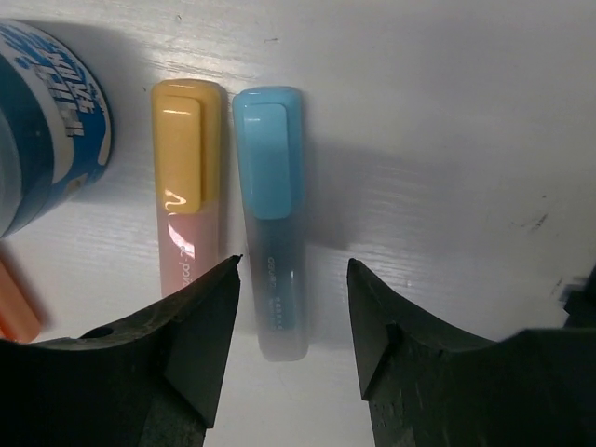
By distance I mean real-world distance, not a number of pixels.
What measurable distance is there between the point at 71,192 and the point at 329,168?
0.09 m

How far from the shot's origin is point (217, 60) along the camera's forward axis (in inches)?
5.04

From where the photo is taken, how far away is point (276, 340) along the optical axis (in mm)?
170

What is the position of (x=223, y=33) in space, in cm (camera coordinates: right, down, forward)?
(-2.9, -6.5, 12.5)

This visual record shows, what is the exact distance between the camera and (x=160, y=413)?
0.07 metres

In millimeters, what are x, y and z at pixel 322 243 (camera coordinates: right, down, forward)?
(7, 10, 157)

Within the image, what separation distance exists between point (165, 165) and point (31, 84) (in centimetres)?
4.2

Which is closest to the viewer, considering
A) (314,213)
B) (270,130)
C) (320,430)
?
(270,130)

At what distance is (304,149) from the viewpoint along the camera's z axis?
14.1 cm

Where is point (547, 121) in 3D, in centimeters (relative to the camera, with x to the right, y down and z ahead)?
(9.4, -3.9, 14.1)

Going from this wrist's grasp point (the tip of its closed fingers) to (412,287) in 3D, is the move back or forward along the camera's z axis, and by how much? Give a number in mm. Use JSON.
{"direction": "forward", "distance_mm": 19}

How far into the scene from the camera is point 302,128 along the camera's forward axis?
0.14 meters

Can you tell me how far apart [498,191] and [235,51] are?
11.7cm

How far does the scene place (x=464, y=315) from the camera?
0.574ft

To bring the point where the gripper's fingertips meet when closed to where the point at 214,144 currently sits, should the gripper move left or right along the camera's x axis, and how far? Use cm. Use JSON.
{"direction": "left", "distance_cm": 2.6}

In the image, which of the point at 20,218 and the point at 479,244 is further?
the point at 479,244

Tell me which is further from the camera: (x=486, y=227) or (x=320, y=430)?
(x=320, y=430)

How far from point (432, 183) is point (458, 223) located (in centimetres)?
2.3

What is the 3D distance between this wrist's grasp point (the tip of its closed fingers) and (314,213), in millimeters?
24

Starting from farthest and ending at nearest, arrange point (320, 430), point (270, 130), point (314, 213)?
point (320, 430) → point (314, 213) → point (270, 130)

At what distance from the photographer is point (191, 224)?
13.8 cm

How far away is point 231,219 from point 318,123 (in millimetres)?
53

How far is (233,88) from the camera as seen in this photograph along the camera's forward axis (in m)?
0.13

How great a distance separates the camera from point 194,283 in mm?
115

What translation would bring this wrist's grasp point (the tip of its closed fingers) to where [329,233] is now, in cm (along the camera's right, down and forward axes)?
(1.6, -1.4, 0.7)

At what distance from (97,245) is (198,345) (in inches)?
3.42

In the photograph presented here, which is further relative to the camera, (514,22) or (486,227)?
(486,227)
